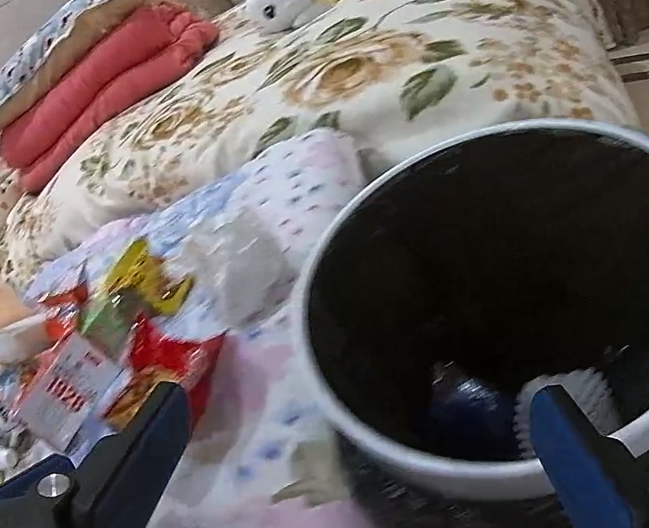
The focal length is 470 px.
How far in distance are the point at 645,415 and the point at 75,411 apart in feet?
1.12

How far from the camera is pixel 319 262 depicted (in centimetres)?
24.3

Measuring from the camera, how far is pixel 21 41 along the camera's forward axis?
1.45 m

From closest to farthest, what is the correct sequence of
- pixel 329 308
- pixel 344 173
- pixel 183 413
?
pixel 183 413 < pixel 329 308 < pixel 344 173

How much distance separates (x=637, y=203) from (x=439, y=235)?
0.12 m

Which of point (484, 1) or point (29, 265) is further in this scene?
point (29, 265)

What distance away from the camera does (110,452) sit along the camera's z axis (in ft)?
0.27

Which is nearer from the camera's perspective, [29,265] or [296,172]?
[296,172]

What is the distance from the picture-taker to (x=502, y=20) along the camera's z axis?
1.553 feet

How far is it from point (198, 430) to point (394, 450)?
0.468 ft

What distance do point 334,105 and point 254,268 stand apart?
0.882 ft

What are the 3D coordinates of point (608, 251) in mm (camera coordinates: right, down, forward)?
(175, -7, 252)

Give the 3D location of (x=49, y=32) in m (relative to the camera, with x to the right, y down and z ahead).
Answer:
(-0.641, -0.522, 0.849)

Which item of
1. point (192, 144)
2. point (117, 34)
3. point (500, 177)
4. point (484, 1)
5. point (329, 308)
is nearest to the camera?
point (329, 308)

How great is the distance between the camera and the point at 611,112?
38.1 cm

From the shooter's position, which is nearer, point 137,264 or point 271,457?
point 271,457

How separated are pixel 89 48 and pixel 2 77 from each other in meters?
0.25

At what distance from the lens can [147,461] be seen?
88 mm

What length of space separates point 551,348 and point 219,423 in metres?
0.21

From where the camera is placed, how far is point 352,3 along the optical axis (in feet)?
2.17

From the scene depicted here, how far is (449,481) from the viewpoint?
14.0 centimetres

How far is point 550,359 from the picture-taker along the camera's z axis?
0.28 meters

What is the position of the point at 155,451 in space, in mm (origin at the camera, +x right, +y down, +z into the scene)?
(-37, 41, 93)
